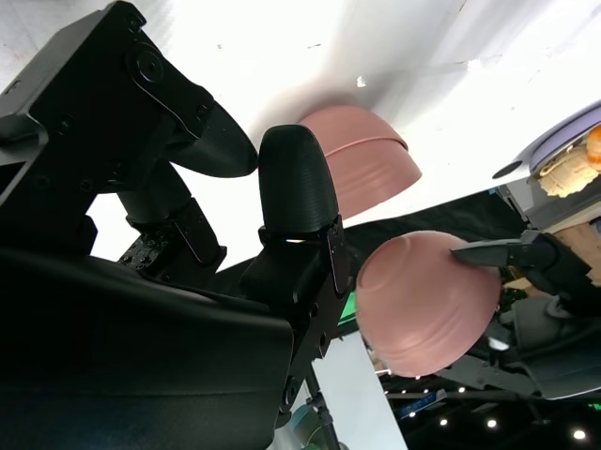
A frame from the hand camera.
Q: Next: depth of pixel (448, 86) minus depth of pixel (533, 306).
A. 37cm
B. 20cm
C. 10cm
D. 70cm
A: C
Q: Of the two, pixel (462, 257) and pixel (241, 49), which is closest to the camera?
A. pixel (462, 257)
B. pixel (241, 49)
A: B
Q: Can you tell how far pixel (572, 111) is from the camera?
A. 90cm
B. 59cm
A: B
